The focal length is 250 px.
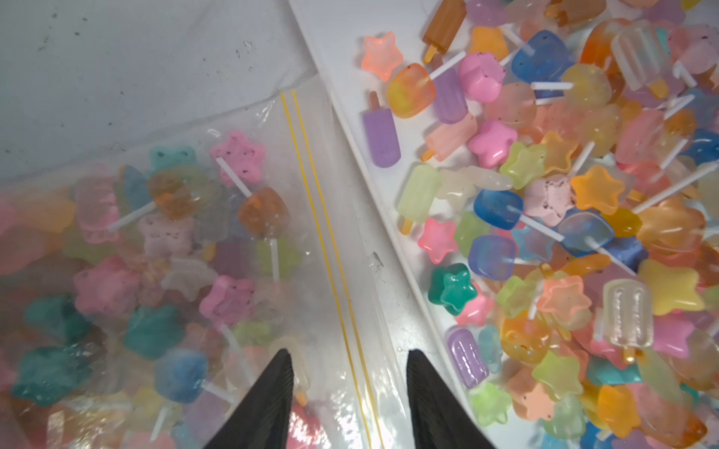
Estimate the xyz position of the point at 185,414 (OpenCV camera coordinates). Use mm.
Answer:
(-76, 81, 113)

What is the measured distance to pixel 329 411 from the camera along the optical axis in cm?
12.8

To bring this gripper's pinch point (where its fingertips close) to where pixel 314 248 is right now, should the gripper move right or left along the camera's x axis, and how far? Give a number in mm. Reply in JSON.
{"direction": "left", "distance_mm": 21}

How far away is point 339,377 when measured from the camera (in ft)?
0.426

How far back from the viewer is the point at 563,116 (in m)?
0.122

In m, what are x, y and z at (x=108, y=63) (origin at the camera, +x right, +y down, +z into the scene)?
(-0.120, -0.072, 0.122)

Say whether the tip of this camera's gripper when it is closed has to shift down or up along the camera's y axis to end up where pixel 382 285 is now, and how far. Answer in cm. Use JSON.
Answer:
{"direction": "up", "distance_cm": 1.8}

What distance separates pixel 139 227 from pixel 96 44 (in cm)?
8.9

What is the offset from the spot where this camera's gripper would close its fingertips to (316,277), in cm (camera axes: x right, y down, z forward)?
(-2.0, -2.3, 3.5)

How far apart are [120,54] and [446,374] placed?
227 mm

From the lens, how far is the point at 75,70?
12.1 centimetres

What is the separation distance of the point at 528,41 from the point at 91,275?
0.225m

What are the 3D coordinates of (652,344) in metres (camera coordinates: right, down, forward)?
(0.133, 0.052, 0.112)

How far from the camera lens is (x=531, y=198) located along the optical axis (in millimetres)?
124

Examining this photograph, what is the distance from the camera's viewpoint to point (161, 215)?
0.112m

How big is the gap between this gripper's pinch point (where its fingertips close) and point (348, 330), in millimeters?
37

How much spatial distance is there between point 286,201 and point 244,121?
0.141 ft

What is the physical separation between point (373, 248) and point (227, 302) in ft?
0.244

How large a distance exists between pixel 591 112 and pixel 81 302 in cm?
24.1

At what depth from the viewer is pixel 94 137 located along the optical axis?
0.122 m

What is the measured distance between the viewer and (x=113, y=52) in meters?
0.122

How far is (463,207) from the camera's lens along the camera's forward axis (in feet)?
0.431
